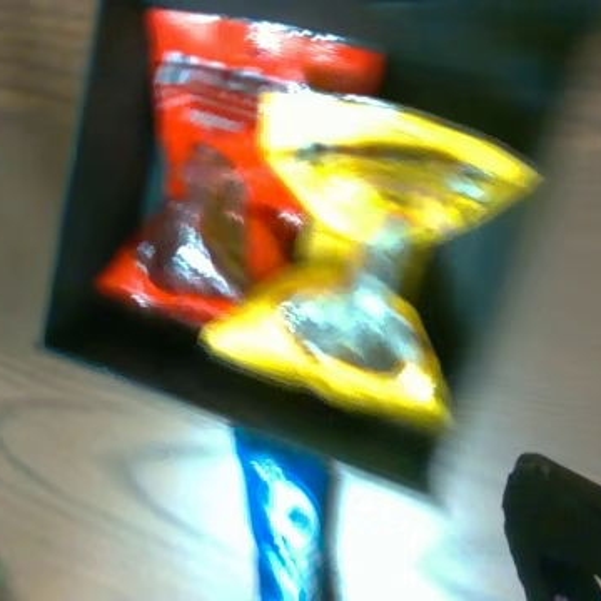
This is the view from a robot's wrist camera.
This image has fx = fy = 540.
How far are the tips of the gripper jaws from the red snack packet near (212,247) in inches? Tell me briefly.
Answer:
Approximately 7.2 inches.
